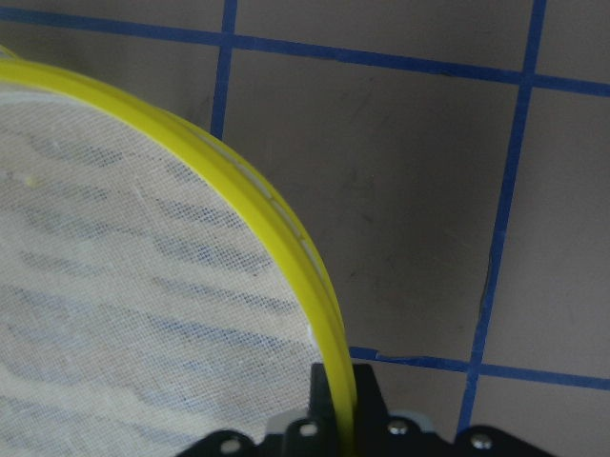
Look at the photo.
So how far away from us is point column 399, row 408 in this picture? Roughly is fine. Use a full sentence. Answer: Measured from the camera, point column 399, row 408 is 376mm away.
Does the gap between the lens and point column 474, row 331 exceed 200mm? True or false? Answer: True.
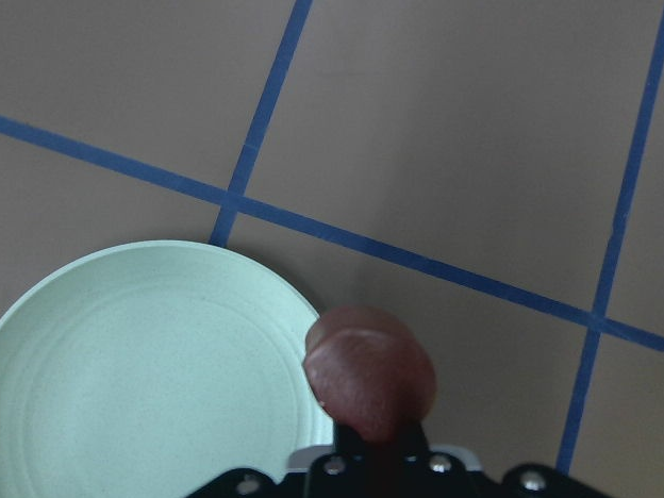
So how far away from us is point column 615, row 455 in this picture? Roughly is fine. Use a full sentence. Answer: Measured from the camera, point column 615, row 455 is 307mm away.
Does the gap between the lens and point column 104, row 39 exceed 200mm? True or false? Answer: True.
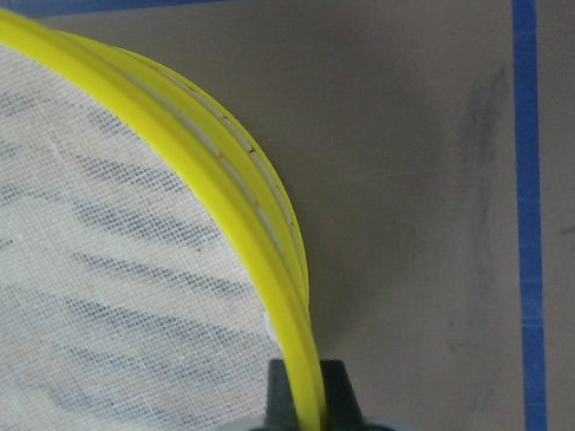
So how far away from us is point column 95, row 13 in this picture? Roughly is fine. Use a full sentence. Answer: Measured from the camera, point column 95, row 13 is 239mm away.
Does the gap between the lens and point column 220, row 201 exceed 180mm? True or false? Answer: False.
